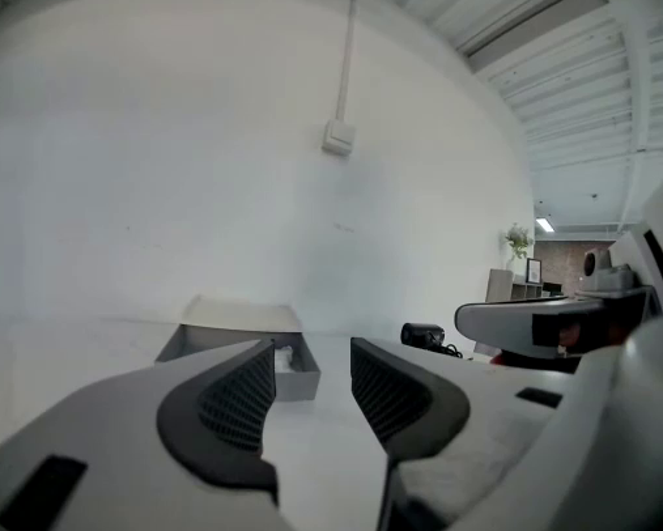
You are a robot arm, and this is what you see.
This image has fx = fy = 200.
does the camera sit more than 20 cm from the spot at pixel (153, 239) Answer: Yes.
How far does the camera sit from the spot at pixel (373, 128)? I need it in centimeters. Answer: ~58.9 cm.
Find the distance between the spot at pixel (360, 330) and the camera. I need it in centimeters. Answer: ~63.5 cm.
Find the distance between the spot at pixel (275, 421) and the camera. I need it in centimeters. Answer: ~25.6 cm.
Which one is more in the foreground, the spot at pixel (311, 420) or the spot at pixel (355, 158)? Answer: The spot at pixel (311, 420).
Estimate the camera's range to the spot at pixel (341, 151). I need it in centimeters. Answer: ~52.8 cm.
